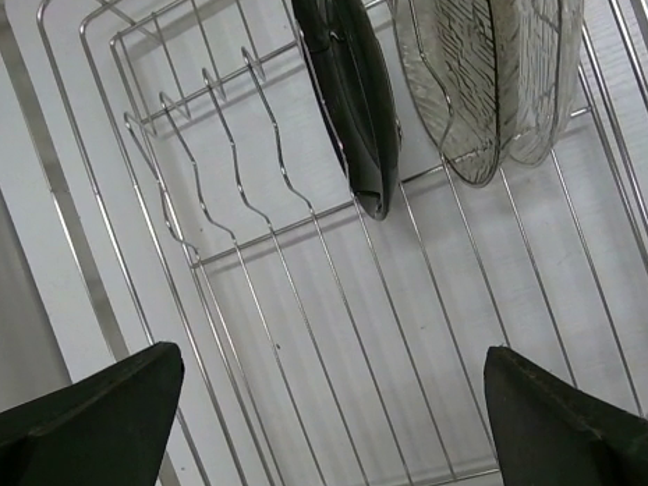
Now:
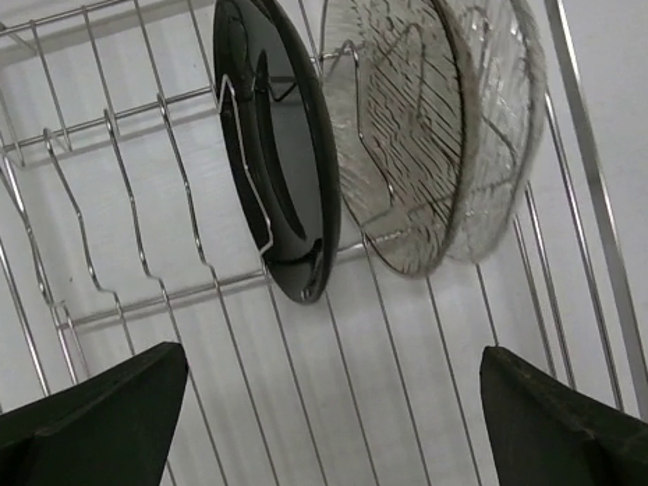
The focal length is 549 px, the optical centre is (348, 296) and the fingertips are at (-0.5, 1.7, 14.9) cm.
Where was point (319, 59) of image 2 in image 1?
out of view
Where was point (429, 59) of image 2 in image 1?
out of view
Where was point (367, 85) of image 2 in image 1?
[434, 11]
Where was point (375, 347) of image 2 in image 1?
[467, 269]
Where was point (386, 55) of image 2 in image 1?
out of view
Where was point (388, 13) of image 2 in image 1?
out of view
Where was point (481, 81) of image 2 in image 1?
out of view
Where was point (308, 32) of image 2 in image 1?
out of view
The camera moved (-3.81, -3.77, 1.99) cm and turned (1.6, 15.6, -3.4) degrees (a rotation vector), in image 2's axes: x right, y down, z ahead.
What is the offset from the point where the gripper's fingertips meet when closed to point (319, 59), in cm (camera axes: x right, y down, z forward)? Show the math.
Same point in image 1: out of view, so can't triangulate
Depth by eye ≈ 29.7 cm
Right of the camera = (x - centre x) * depth / focal length = (319 - 348) * 29.7 / 549 = -1.6 cm
Down from the camera = (y - centre y) * depth / focal length = (59 - 296) * 29.7 / 549 = -12.8 cm
From the fingertips = (right, down, depth) - fingertips = (-1.6, -12.8, 29.7) - (-0.5, 1.7, 14.9) = (-1.1, -14.5, 14.8) cm
Between the fingers? no
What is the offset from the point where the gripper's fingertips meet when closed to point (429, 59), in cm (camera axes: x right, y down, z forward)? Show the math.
Same point in image 1: out of view, so can't triangulate
Depth by eye ≈ 20.6 cm
Right of the camera = (x - centre x) * depth / focal length = (429 - 348) * 20.6 / 549 = 3.0 cm
Down from the camera = (y - centre y) * depth / focal length = (59 - 296) * 20.6 / 549 = -8.9 cm
From the fingertips = (right, down, depth) - fingertips = (3.0, -8.9, 20.6) - (-0.5, 1.7, 14.9) = (3.5, -10.6, 5.7) cm
Between the fingers? no
